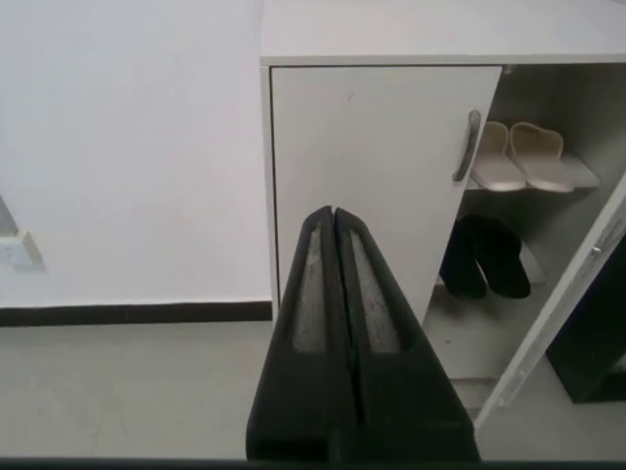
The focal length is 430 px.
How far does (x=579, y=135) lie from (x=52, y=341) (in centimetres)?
101.3

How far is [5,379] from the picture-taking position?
0.820 m

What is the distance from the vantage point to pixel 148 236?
77.6 centimetres

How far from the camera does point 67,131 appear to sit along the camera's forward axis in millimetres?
633

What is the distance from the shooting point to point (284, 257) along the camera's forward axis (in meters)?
0.487

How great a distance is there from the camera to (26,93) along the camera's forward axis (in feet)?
1.943

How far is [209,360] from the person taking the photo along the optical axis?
862mm

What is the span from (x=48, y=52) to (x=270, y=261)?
41.2 cm

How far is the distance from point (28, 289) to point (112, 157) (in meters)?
0.386

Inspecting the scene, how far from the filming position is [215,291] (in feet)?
2.900

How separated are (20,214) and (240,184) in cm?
38.6

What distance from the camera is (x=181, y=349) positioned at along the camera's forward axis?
0.878m

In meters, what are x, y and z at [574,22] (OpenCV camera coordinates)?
(0.270, -0.219, 0.456)

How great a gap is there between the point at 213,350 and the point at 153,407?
0.506ft

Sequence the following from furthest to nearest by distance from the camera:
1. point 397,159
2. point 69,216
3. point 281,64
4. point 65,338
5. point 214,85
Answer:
1. point 65,338
2. point 69,216
3. point 214,85
4. point 397,159
5. point 281,64

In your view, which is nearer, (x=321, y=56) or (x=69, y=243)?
(x=321, y=56)

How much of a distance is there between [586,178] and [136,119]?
62.1cm

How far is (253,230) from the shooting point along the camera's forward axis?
783 mm

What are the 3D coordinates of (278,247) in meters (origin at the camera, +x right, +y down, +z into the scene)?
(-0.040, 0.014, 0.483)

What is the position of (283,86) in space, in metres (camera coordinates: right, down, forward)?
(-0.025, -0.125, 0.365)

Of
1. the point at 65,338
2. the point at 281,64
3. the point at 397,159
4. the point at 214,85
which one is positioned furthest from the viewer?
the point at 65,338

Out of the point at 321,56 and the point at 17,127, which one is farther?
the point at 17,127
